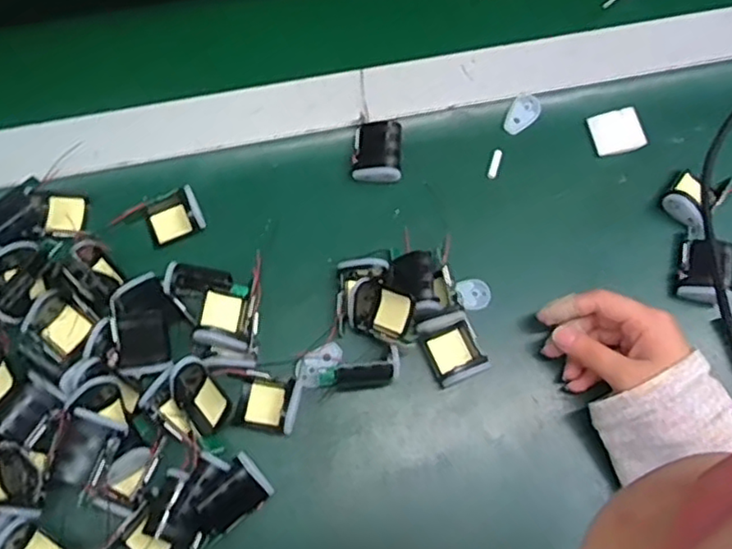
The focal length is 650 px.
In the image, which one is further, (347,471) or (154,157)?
(154,157)

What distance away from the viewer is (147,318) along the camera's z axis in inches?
17.16

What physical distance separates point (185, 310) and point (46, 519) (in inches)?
6.14

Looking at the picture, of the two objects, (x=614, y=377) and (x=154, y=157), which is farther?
(x=154, y=157)

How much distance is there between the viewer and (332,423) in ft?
1.45

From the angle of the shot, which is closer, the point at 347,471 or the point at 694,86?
the point at 347,471

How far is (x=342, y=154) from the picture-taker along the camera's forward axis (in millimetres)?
496

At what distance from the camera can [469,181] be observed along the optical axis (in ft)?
1.64

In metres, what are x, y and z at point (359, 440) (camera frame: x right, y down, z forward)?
(-0.005, 0.113, 0.441)

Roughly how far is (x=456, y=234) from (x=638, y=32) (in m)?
0.23

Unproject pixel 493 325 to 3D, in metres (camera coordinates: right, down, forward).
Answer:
(0.091, 0.037, 0.462)

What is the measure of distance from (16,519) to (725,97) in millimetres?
588

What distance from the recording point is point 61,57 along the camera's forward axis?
72.6 centimetres

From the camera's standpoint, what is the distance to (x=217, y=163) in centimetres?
49.7

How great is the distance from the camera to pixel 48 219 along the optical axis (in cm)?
47.4

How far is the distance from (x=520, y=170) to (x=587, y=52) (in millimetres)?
117

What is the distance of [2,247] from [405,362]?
294mm

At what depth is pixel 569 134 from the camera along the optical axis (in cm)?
51.4

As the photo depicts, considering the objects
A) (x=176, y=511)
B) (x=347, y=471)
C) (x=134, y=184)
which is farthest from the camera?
(x=134, y=184)

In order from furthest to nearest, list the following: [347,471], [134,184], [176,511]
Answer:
1. [134,184]
2. [347,471]
3. [176,511]

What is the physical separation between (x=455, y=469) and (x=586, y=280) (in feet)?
0.57

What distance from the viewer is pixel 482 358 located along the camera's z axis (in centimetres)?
44.5

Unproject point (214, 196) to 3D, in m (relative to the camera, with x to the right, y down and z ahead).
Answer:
(-0.114, -0.059, 0.490)
